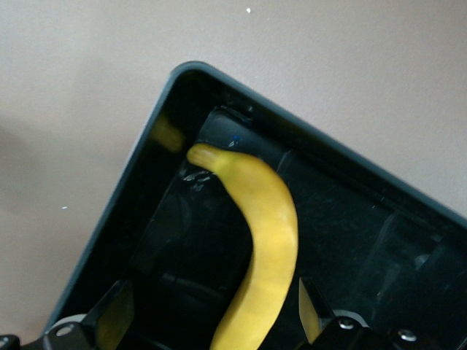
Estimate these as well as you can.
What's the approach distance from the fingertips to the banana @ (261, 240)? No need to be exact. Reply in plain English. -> Still 4 cm.
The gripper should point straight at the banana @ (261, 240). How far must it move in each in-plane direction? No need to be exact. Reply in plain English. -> Translate 3 cm right and 1 cm up.
